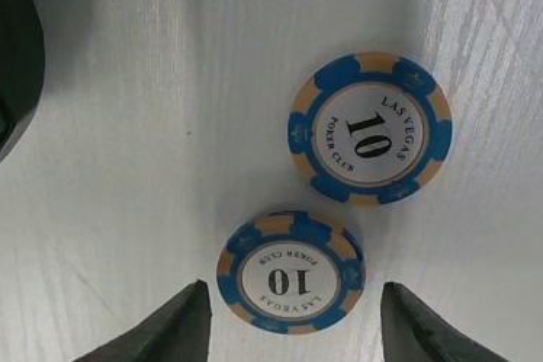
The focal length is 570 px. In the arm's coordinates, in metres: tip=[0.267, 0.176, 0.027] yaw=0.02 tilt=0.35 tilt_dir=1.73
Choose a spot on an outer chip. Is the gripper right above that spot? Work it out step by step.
Outer chip: at (370, 124)
Spot straight below the gripper: (298, 274)
Offset right in the image ≈ 0.018 m
Offset up in the image ≈ 0.043 m
Image right, in the arm's axes = (cos(yaw), sin(yaw)) = (cos(0.02), sin(0.02)) = (1.000, 0.020)
Image up, in the arm's axes = (-sin(yaw), cos(yaw)) = (-0.020, 1.000)
Move = offset right × image right + offset up × image up = 0.018 × (1.000, 0.020) + 0.043 × (-0.020, 1.000) = (0.017, 0.043) m
New position = tip + move = (0.267, 0.176) + (0.017, 0.043) = (0.284, 0.219) m
Length of the move = √(0.017² + 0.043²) = 0.046 m
Lined up (within 0.02 m)? 0.046 ≥ 0.02, so no
